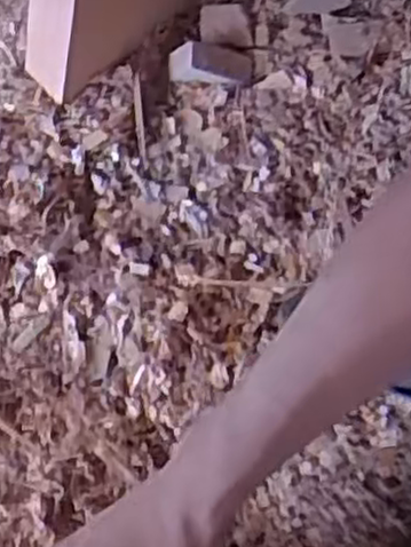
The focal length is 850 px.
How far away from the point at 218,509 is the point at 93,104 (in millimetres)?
328

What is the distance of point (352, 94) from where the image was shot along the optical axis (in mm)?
642

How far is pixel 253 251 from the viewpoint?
0.617 m

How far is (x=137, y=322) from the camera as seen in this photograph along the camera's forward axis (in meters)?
0.588

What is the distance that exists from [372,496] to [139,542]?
19.4cm

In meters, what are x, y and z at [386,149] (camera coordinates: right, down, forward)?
(0.134, -0.093, 0.634)

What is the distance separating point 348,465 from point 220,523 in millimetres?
157

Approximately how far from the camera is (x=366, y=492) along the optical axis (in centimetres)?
57.0

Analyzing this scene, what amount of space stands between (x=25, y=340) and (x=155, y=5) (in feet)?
0.872

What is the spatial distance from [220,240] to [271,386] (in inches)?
8.25

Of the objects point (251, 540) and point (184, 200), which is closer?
point (251, 540)

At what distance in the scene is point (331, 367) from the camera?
1.393ft

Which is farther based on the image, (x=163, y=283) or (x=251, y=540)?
(x=163, y=283)

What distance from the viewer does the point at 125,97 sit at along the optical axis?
640 mm

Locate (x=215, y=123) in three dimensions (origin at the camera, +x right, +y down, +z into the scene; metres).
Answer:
(0.008, -0.114, 0.634)

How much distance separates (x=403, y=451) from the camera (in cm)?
57.9

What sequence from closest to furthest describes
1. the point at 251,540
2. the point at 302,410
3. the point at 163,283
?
the point at 302,410, the point at 251,540, the point at 163,283

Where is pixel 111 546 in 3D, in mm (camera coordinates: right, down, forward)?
(-48, 137, 439)

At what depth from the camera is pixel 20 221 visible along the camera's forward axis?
0.591 metres

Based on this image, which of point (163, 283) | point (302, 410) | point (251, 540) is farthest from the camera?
point (163, 283)

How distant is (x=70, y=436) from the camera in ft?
1.836

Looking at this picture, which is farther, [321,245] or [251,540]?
[321,245]

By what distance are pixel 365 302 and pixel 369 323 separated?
10 mm
